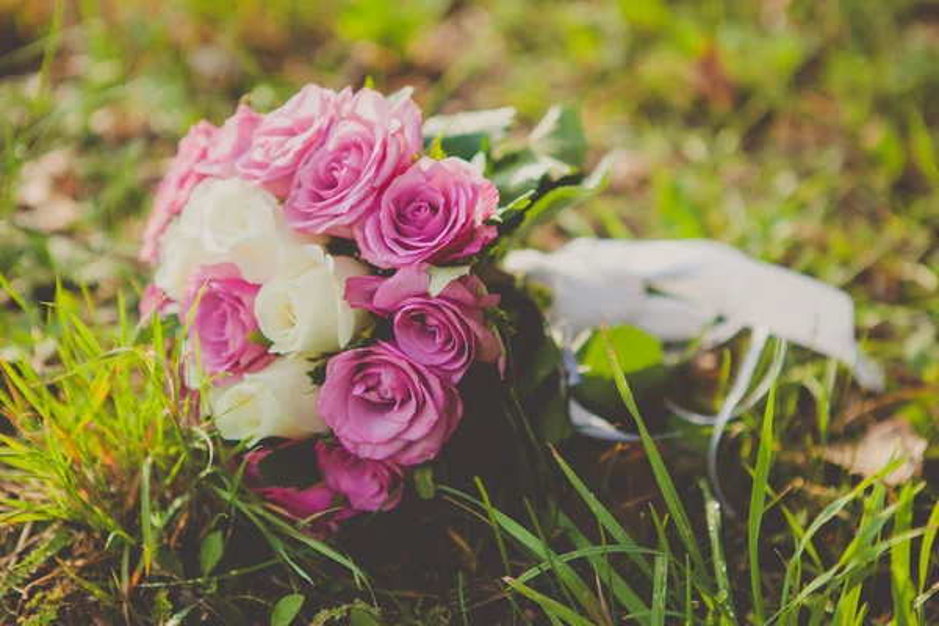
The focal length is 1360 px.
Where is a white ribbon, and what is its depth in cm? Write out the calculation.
Position in the image: (695, 310)
Edges: (507, 269), (877, 366)
Apparent span = √((877 − 507)² + (366 − 269)²) = 383 px
Real span ≈ 17.4 cm
Distance from the camera = focal length × real span ÷ apparent span = 1360 × 17.4 ÷ 383 = 61.8 cm
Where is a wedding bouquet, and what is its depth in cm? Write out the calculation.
Position in the image: (428, 291)
Edges: (140, 254), (847, 323)
Apparent span = √((847 − 140)² + (323 − 254)²) = 710 px
Real span ≈ 26.6 cm
Distance from the camera = focal length × real span ÷ apparent span = 1360 × 26.6 ÷ 710 = 51.0 cm
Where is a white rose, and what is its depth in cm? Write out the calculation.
Position in the image: (240, 226)
Edges: (191, 194), (321, 241)
Apparent span = √((321 − 191)² + (241 − 194)²) = 138 px
Real span ≈ 5.1 cm
Distance from the camera = focal length × real span ÷ apparent span = 1360 × 5.1 ÷ 138 = 50.3 cm
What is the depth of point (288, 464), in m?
0.52
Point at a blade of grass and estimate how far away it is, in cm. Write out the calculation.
Position in the image: (759, 501)
Edges: (756, 620), (778, 348)
Apparent span = √((778 − 756)² + (620 − 348)²) = 273 px
Real span ≈ 9.9 cm
Distance from the camera = focal length × real span ÷ apparent span = 1360 × 9.9 ÷ 273 = 49.3 cm
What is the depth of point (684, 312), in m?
0.62
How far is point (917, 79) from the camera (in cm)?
81.8
